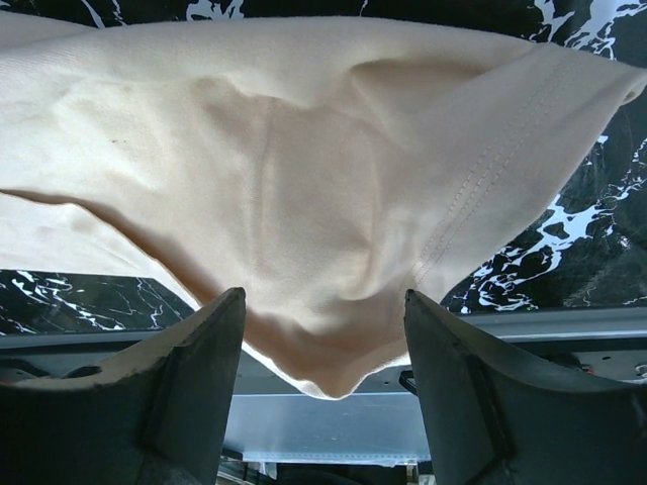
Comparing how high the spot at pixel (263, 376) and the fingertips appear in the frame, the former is lower.
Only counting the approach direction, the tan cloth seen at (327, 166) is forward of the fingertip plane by 0.039 metres.
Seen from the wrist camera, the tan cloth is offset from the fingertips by 0.002 metres to the right.
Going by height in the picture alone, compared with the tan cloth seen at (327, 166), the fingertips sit lower.
